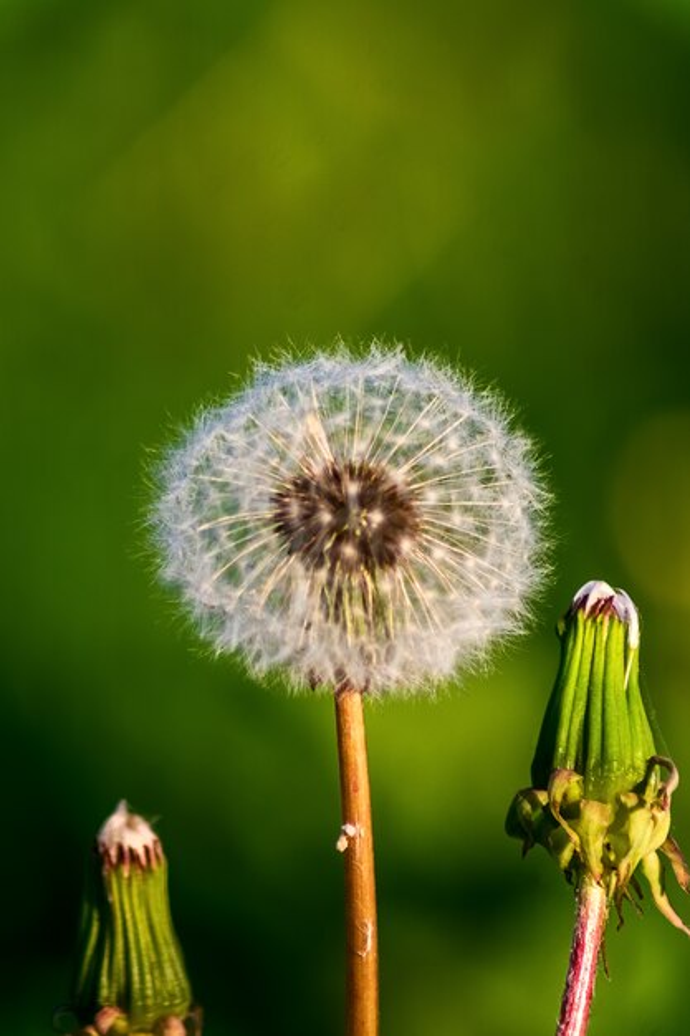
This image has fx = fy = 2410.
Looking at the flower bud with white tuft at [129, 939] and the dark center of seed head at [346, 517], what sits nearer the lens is the flower bud with white tuft.
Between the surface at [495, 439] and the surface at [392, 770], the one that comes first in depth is the surface at [495, 439].
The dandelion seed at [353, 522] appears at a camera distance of twenty-six centimetres.
